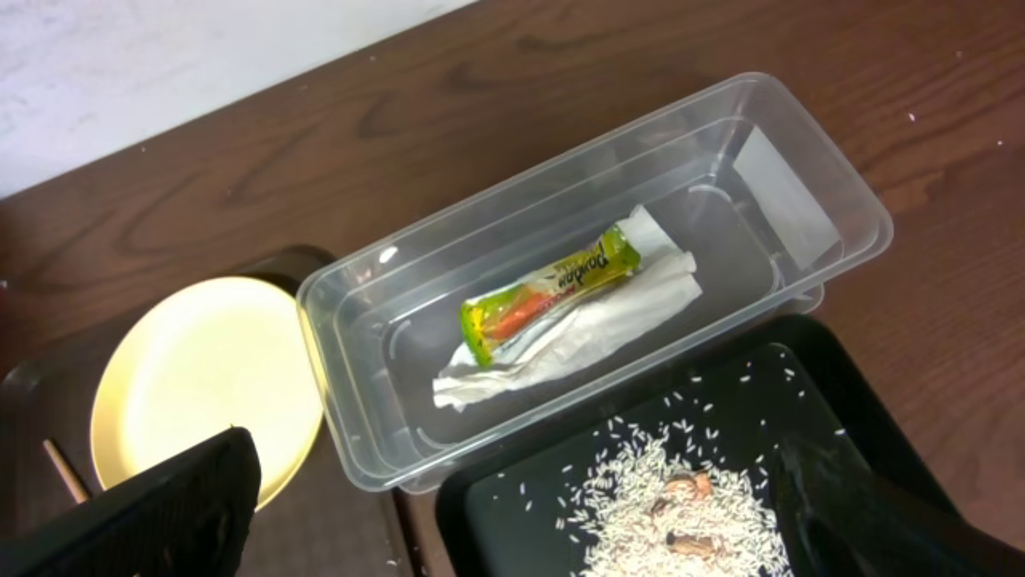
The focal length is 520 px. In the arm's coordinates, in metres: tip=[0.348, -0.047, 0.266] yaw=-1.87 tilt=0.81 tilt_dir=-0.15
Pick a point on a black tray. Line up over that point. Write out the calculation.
Black tray: at (503, 539)
Going straight down, the gripper lands at: (569, 485)
Error right in the picture: about -0.044 m
Error up in the picture: about -0.033 m
Picture right, in the arm's axes = (cos(yaw), sin(yaw)) = (cos(-1.87), sin(-1.87)) = (-0.295, -0.956)
Picture up, in the arm's axes = (-sin(yaw), cos(yaw)) = (0.956, -0.295)
Move = error right * picture right + error up * picture up = -0.044 * (-0.295, -0.956) + (-0.033) * (0.956, -0.295) = (-0.019, 0.052) m
Target = tip + move = (0.348, -0.047) + (-0.019, 0.052) = (0.329, 0.005) m
Distance to move = sqrt((-0.019)^2 + 0.052^2) = 0.055 m
Already lined up (within 0.02 m)? 0.055 >= 0.02, so no
